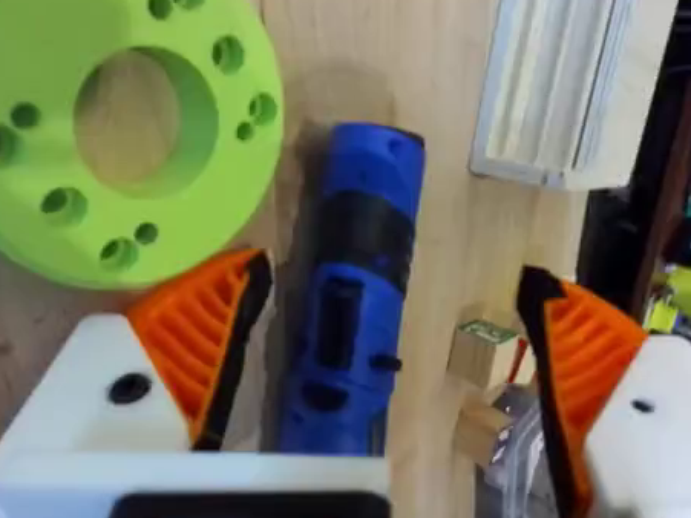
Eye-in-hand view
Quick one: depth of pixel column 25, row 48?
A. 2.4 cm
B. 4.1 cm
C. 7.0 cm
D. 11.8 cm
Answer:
D.
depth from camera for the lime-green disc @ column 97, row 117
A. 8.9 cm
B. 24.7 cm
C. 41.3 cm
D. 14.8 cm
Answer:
D.
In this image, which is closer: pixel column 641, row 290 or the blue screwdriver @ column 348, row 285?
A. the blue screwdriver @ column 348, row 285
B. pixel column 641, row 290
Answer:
A.
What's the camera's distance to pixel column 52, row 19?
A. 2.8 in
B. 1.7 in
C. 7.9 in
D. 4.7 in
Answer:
D.
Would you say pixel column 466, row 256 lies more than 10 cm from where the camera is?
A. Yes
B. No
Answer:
A.
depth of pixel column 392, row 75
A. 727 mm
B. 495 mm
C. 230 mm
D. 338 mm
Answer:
C.
